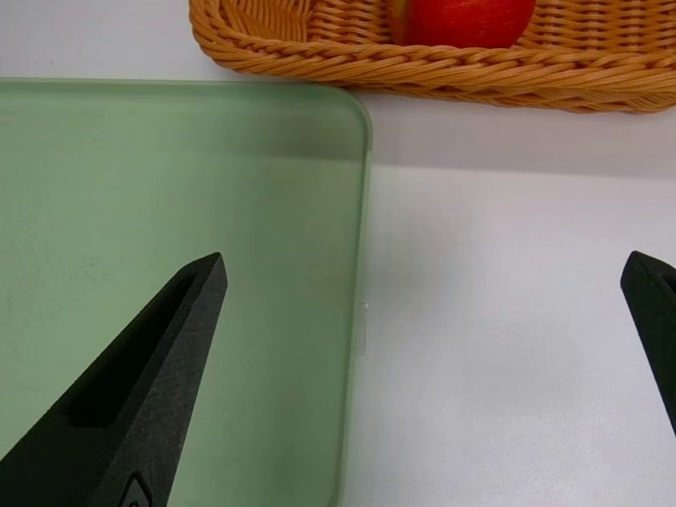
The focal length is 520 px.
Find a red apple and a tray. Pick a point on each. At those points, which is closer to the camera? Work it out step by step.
Red apple: at (442, 26), depth: about 24.7 cm
Tray: at (54, 187), depth: about 33.2 cm
Depths: 24.7 < 33.2
Closer: red apple
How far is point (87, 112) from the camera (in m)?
0.339
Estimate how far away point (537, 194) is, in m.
0.307
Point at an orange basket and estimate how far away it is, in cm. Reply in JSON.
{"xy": [609, 73], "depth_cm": 22.2}
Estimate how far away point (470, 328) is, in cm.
29.8
